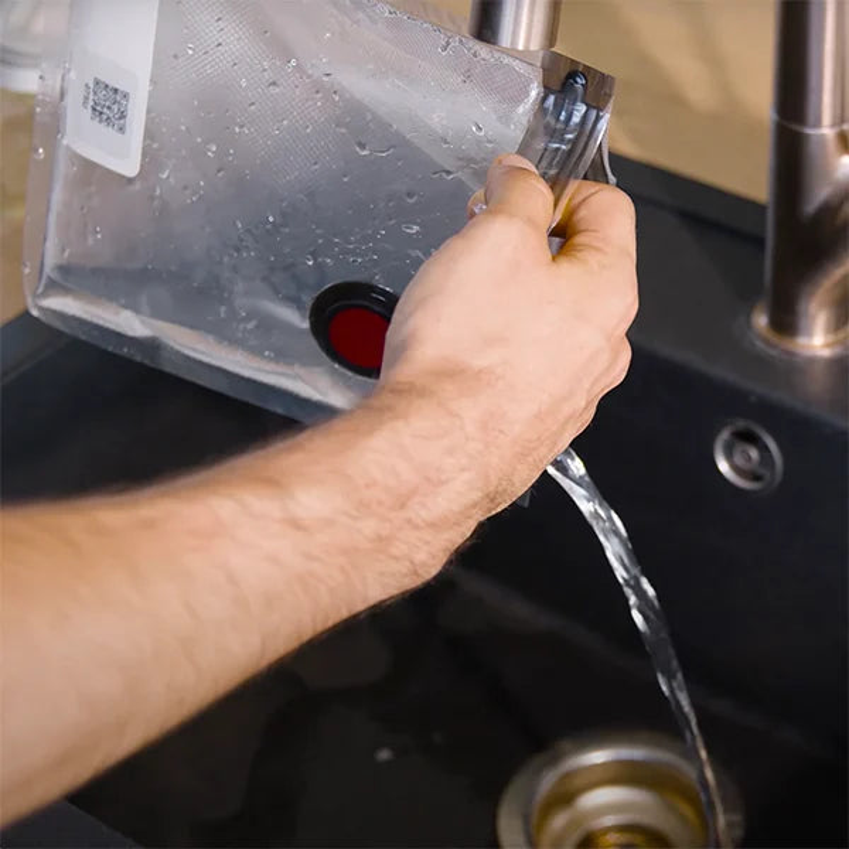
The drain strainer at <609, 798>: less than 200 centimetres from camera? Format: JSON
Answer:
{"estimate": true}
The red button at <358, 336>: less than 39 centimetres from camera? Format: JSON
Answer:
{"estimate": false}
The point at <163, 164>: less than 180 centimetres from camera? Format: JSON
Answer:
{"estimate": true}
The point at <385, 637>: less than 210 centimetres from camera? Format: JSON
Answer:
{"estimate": true}
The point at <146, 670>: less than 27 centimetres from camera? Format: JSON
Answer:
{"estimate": false}
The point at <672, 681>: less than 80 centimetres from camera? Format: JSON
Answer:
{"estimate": false}
